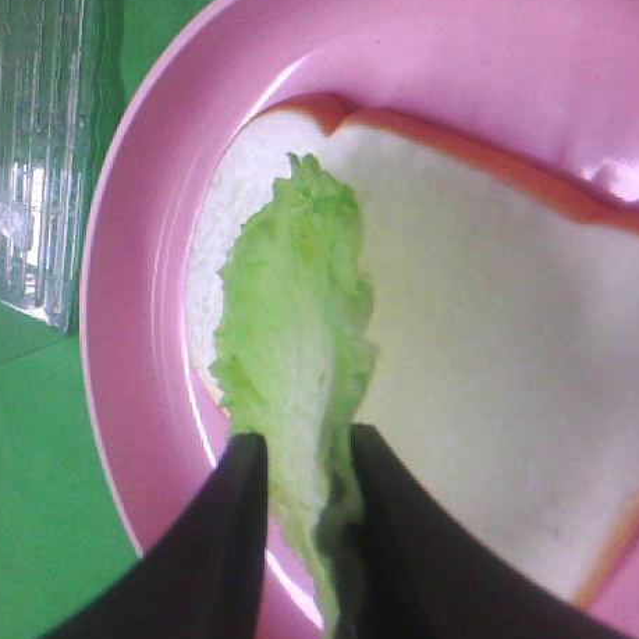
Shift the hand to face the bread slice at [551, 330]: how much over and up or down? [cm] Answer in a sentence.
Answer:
Translate 5.2cm to the right and 1.7cm up.
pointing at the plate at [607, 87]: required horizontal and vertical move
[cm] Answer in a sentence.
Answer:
Slide 6.7cm to the right and 6.1cm up.
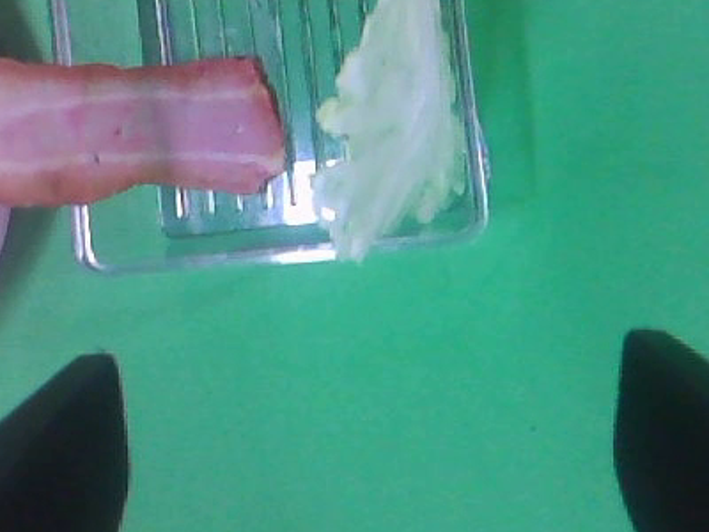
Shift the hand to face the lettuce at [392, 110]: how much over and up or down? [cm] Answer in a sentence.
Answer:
Translate 1.2cm to the right and 0.7cm up.
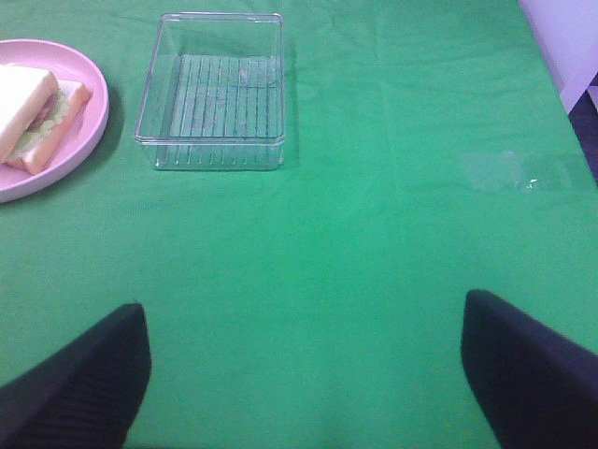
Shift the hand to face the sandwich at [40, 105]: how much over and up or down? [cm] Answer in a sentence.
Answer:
Translate 23.3cm to the left and 0.4cm up.
